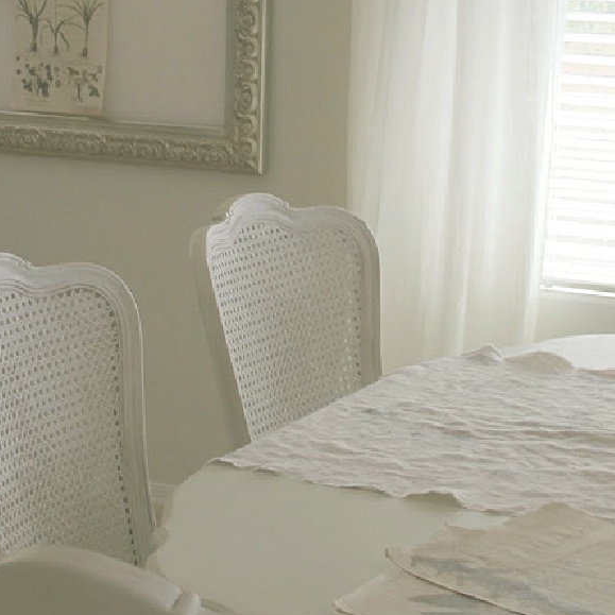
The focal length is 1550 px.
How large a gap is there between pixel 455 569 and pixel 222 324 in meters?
1.01

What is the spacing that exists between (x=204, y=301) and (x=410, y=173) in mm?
1168

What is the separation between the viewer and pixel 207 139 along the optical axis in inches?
151

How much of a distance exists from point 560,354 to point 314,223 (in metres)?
0.51

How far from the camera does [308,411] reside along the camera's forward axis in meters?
2.66

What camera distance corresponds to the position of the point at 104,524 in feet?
7.16

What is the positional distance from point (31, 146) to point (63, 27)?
318 mm

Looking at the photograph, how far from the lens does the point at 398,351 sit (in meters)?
3.60

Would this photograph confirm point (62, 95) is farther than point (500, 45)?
Yes

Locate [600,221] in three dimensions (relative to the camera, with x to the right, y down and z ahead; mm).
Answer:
(669, -197, 3525)

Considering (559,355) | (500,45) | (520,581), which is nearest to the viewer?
(520,581)

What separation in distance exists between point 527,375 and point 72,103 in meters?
1.97

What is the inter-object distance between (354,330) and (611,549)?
118 centimetres

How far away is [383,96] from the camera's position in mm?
3537

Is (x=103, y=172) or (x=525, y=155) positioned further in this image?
(x=103, y=172)

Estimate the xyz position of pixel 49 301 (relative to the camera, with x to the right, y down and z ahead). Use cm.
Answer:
(-35, -1, 215)

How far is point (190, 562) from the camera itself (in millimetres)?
1596

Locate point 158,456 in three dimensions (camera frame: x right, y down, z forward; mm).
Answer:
(-389, 390, 4081)

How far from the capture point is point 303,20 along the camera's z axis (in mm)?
3721

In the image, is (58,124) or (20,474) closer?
(20,474)

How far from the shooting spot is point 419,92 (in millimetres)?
3488

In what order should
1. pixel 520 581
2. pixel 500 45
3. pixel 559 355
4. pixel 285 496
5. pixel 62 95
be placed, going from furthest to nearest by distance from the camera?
pixel 62 95 → pixel 500 45 → pixel 559 355 → pixel 285 496 → pixel 520 581

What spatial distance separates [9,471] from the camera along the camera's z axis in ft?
6.59
